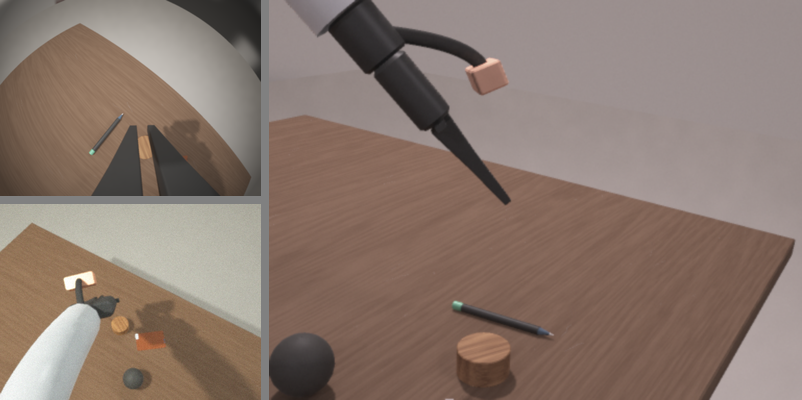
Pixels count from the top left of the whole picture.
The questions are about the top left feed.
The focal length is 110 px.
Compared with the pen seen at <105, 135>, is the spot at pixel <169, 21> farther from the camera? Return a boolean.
True

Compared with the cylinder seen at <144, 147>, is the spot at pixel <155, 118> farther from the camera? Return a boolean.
True

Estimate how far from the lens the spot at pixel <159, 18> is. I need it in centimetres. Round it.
202 centimetres.

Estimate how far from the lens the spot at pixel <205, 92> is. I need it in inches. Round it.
51 inches.

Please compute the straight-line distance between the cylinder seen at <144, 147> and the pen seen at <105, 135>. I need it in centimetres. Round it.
9 centimetres.

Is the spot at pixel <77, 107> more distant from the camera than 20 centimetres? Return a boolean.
True

